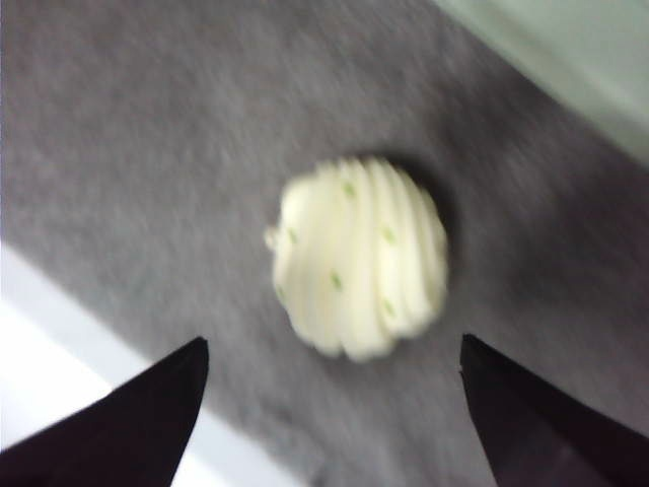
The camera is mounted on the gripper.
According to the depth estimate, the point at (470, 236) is 15 cm from the camera.
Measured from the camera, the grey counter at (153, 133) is 16 cm away.
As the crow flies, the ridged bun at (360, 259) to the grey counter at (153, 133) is 9 cm.
